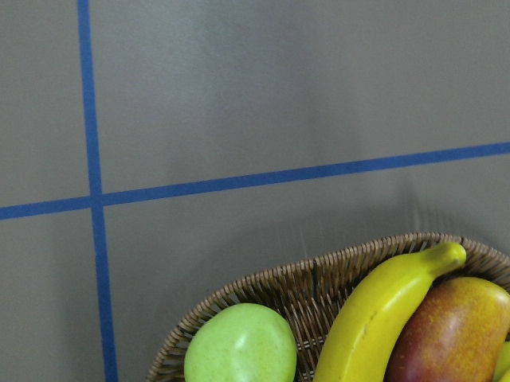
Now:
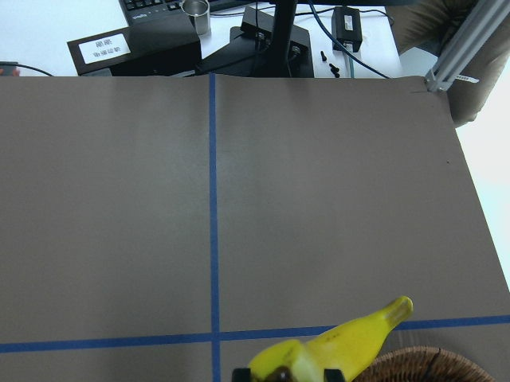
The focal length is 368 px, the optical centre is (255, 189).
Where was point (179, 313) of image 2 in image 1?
[41, 173]
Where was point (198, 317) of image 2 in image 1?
[70, 175]
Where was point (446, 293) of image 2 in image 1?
[458, 109]
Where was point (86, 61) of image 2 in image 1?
out of view
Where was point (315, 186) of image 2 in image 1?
out of view
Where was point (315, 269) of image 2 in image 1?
[247, 90]
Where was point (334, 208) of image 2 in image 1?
out of view
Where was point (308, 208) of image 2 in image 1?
out of view
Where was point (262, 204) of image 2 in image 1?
out of view
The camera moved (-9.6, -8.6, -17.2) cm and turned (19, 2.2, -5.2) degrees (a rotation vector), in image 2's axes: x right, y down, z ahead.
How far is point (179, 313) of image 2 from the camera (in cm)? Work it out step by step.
Match in image 1: (41, 173)
Lens distortion: small
Without the rotation = (41, 173) rotated by (-19, -2.2, 5.2) degrees = (11, 277)
Parallax in x = 11 - 179 = -168 px
Pixels from centre = 11 - 255 = -244 px
Depth = (focal length * move right - pixels from centre * move ahead) / parallax = (368 * (-9.6) - (-244) * (-17.2)) / (-168) = (-3532.8 - 4196.8) / (-168) = -7729.6 / (-168) = 46.0 cm
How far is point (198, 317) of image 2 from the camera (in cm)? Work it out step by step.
Match in image 1: (70, 175)
Lens distortion: small
Without the rotation = (70, 175) rotated by (-19, -2.2, 5.2) degrees = (41, 282)
Parallax in x = 41 - 198 = -157 px
Pixels from centre = 41 - 255 = -214 px
Depth = (focal length * move right - pixels from centre * move ahead) / parallax = (368 * (-9.6) - (-214) * (-17.2)) / (-157) = (-3532.8 - 3680.8) / (-157) = -7213.6 / (-157) = 45.9 cm
